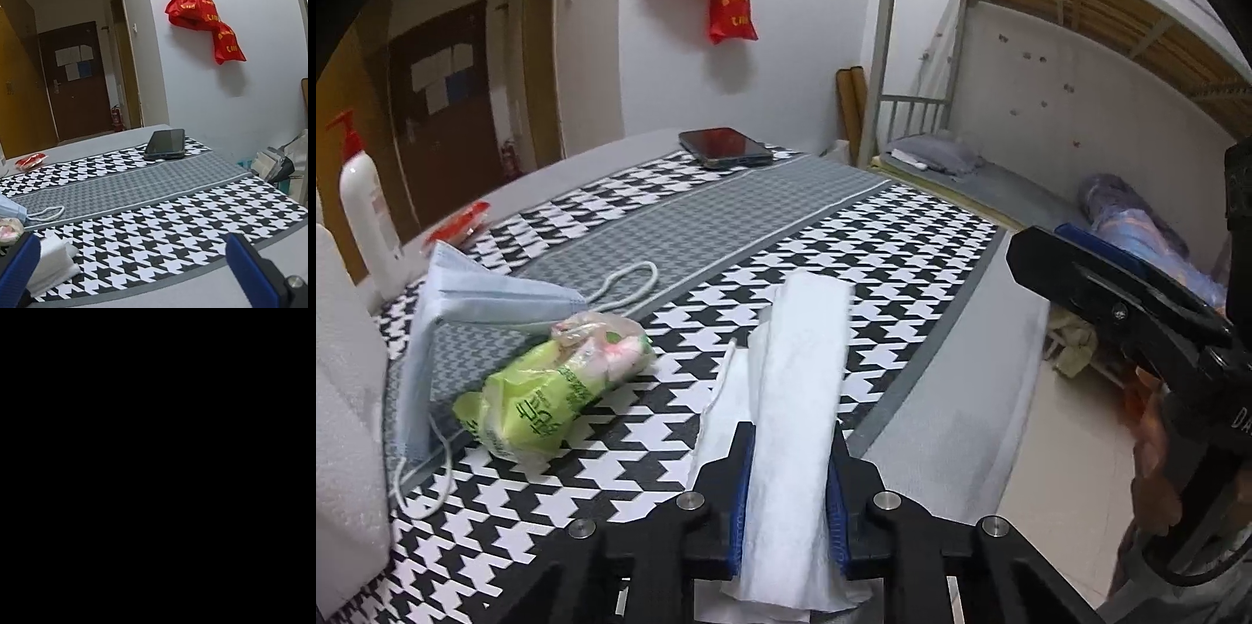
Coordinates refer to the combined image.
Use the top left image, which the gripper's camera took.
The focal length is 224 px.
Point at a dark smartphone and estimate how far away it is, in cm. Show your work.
Pixel: (165, 144)
Opposite edges: (147, 144), (185, 144)
Span in pixels = 185 − 147 = 38 px
True span ≈ 7.8 cm
Distance from the camera = focal length × true span / span in pixels = 224 × 7.8 / 38 = 46.0 cm
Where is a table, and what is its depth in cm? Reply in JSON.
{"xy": [169, 305], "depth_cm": 14.3}
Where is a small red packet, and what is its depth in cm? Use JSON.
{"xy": [30, 161], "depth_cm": 47.2}
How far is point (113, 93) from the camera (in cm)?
378.3
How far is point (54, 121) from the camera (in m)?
3.759
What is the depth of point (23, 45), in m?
2.353
